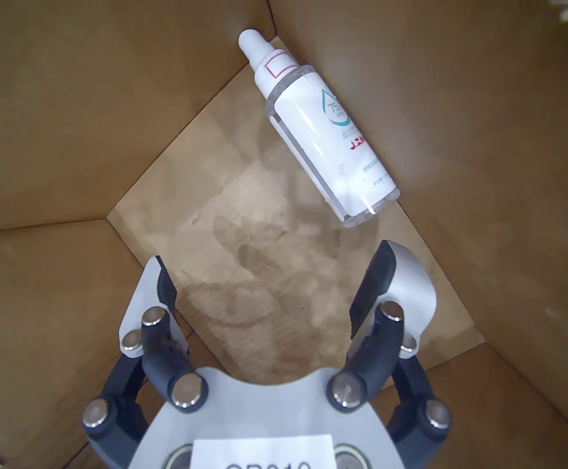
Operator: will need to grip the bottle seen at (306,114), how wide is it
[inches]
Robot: Somewhere near 1.5in.
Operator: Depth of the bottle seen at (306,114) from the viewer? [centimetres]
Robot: It's roughly 12.3cm from the lens.
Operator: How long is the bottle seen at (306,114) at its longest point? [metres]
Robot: I'd guess 0.138m.
